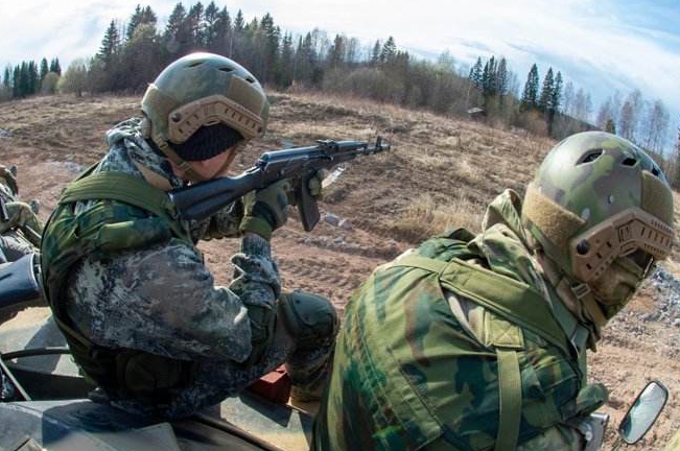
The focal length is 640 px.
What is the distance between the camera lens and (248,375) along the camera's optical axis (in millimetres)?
2850

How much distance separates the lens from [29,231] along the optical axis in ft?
25.8

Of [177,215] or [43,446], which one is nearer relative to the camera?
[43,446]

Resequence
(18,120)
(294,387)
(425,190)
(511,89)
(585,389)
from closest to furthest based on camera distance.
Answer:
1. (585,389)
2. (294,387)
3. (425,190)
4. (18,120)
5. (511,89)

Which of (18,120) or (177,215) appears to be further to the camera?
(18,120)

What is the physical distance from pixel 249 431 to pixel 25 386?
124 cm

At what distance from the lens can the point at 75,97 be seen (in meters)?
31.9

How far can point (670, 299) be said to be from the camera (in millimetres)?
10944

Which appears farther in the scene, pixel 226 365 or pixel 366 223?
pixel 366 223

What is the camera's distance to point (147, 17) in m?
47.3

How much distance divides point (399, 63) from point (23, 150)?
2835cm

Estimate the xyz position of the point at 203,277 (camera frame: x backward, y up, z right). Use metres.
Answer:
(-2.48, -0.20, -0.53)

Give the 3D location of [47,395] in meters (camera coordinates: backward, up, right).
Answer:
(-3.25, -0.88, -1.51)

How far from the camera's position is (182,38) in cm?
4275

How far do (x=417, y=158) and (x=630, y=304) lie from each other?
7069mm

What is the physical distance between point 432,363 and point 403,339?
0.39ft

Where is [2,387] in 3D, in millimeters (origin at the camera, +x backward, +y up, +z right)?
(-2596, -673, -1397)

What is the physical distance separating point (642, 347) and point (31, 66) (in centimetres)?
6101

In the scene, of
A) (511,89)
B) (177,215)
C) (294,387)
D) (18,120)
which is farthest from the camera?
(511,89)

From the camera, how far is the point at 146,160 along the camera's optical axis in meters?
2.77

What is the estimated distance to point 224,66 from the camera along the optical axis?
2862mm

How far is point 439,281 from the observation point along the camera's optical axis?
2.10m

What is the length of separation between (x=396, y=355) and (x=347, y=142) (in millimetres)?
3142
